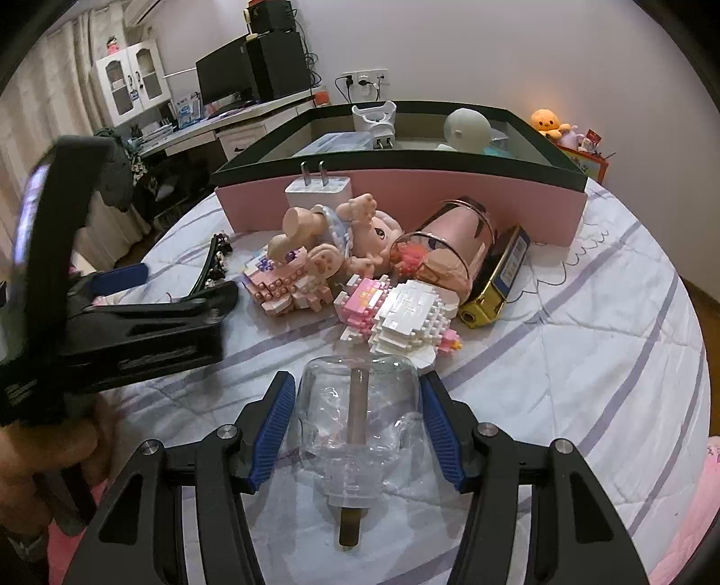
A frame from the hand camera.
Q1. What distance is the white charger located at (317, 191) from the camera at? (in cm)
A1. 15.3 centimetres

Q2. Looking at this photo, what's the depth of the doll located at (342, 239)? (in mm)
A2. 131 millimetres

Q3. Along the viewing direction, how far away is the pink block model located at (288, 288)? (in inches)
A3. 5.5 inches

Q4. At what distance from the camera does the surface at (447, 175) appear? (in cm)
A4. 14.9 centimetres

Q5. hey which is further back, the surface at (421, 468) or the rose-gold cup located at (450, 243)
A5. the rose-gold cup located at (450, 243)

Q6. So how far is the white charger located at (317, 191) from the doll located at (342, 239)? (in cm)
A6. 4.5 centimetres

